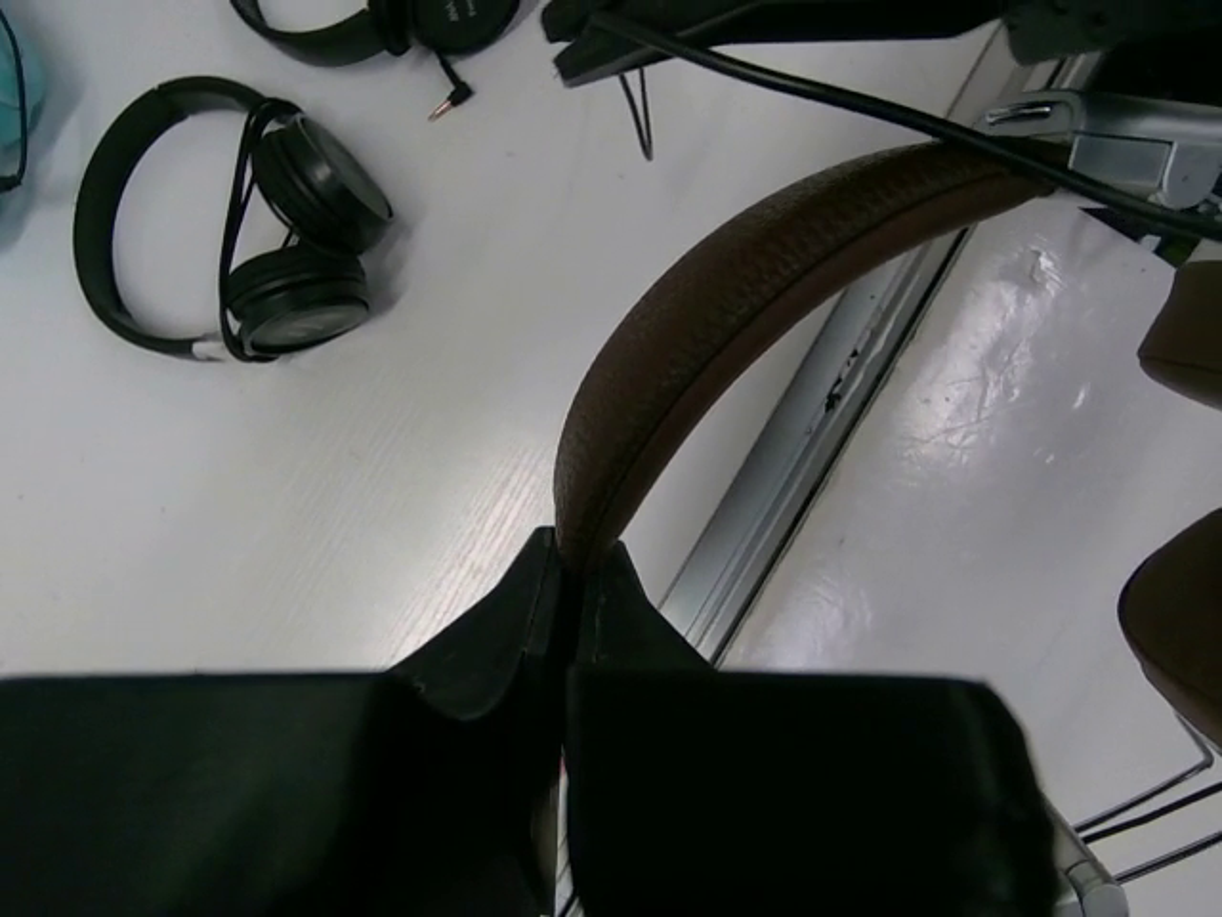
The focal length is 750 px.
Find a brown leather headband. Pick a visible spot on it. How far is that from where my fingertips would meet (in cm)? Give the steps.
Where the fingertips would meet: at (580, 549), depth ≈ 14.9 cm
Brown leather headband: at (837, 224), depth ≈ 11.2 cm
Ahead = object depth − fingertip depth = 11.2 − 14.9 = -3.7 cm
Right of the fingertips ≈ 4.0 cm
Down from the fingertips ≈ -5.3 cm
Total distance = √(ahead² + right² + down²) = √((-3.7)² + 4.0² + (-5.3)²) = 7.6 cm
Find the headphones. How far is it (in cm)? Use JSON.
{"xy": [294, 297], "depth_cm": 35.0}
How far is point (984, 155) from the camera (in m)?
0.114
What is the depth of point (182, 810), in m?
0.031
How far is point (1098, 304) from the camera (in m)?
0.399
